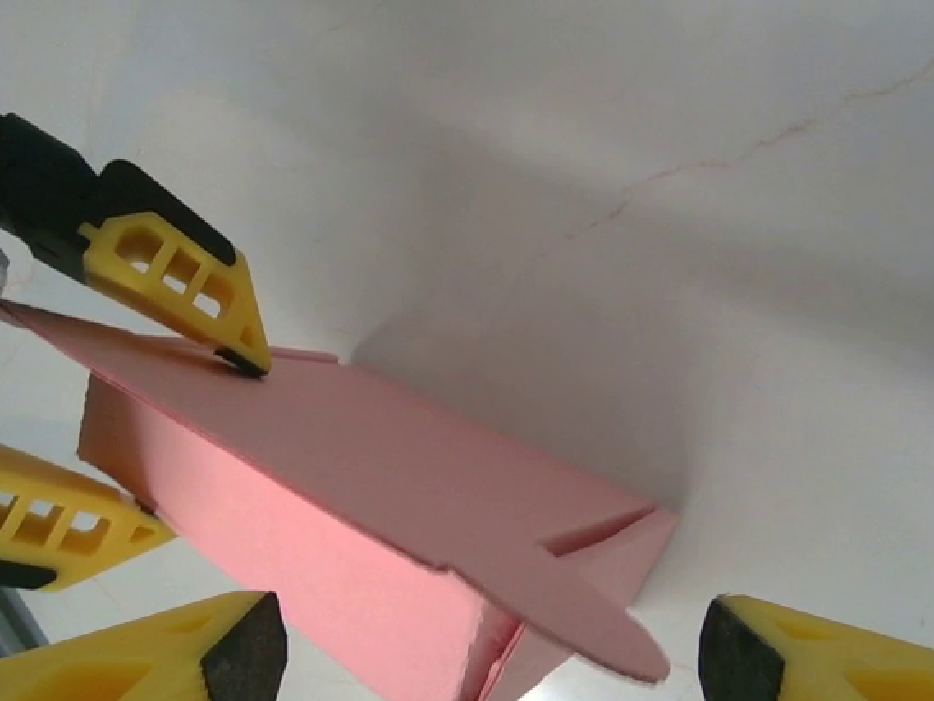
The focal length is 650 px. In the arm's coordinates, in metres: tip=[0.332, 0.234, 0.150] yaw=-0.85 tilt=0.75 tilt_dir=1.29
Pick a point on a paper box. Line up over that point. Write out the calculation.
Paper box: at (389, 583)
Where the gripper would land: (558, 597)
Gap right in the picture ≈ -0.038 m
Gap up in the picture ≈ 0.000 m
Picture right, in the arm's axes = (cos(yaw), sin(yaw)) = (cos(-0.85), sin(-0.85)) = (0.660, -0.751)
Picture up, in the arm's axes = (-sin(yaw), cos(yaw)) = (0.751, 0.660)
Move = gap right × picture right + gap up × picture up = -0.038 × (0.660, -0.751) + 0.000 × (0.751, 0.660) = (-0.025, 0.029) m
Target = tip + move = (0.332, 0.234) + (-0.025, 0.029) = (0.307, 0.263) m
Distance to move = √((-0.025)² + 0.029²) = 0.038 m
Lined up before moving (within 0.02 m)? 0.038 ≥ 0.02, so no
